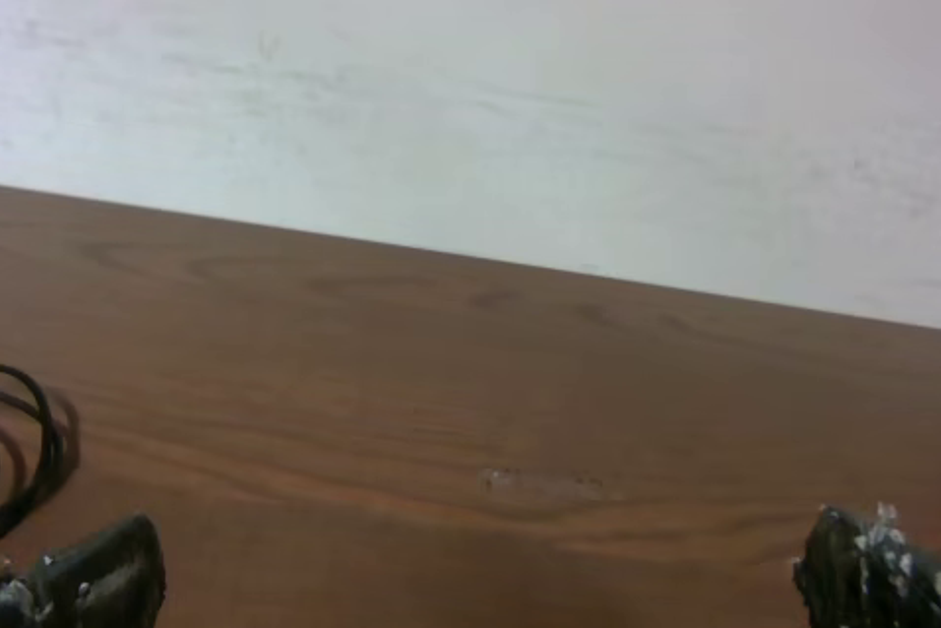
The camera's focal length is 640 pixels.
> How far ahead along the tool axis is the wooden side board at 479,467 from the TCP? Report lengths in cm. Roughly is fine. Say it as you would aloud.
twenty-three centimetres
